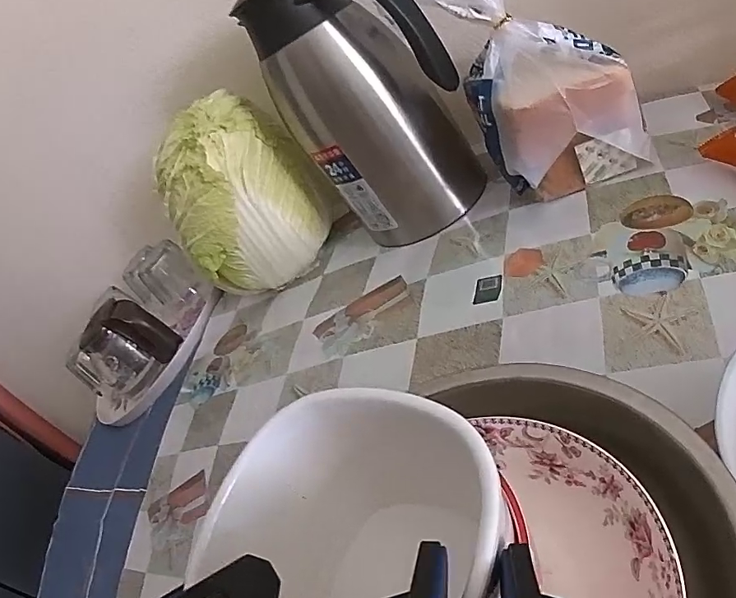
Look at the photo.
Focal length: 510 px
Q1. From where this photo was taken, how far away is the spot at (678, 15), in millimetres?
A1. It's roughly 364 millimeters from the lens.

Q2. How long would a straight line from the spot at (600, 102) to the spot at (596, 479) be, in millimetres?
A2. 270 millimeters

Q3. Which is the more distant of the spot at (631, 49) and the spot at (596, 479)?
A3. I think the spot at (631, 49).

Q4. In the actual world, the spot at (336, 171) is how far from the spot at (678, 15), in millimetres?
A4. Looks like 354 millimeters.

Q5. Which one is closer up, the spot at (600, 102) or the spot at (411, 84)?
A5. The spot at (600, 102) sits closer.

Q6. The spot at (411, 84) is how far from the spot at (631, 49), in millimetres?
A6. Estimated: 220 millimeters.

Q7. From this vantage point, how far off is the spot at (336, 171), in millimetres?
A7. That's 429 millimeters.

